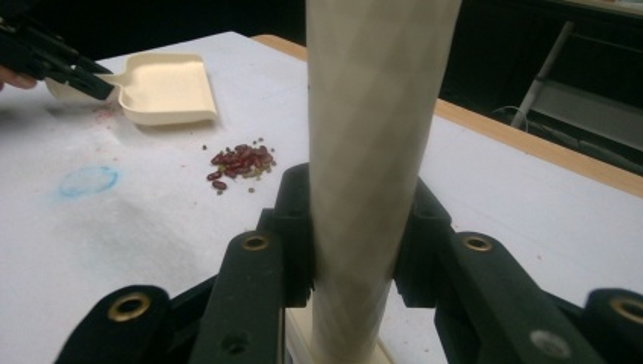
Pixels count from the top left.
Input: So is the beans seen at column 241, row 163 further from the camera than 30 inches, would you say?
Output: no
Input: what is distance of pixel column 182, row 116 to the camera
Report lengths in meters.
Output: about 0.379 meters
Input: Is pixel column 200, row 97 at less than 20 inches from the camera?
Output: yes
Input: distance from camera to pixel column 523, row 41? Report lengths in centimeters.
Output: about 142.3 centimeters
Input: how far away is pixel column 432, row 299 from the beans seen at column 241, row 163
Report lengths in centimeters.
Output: about 29.6 centimeters
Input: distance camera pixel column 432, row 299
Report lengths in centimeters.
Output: about 8.2 centimeters
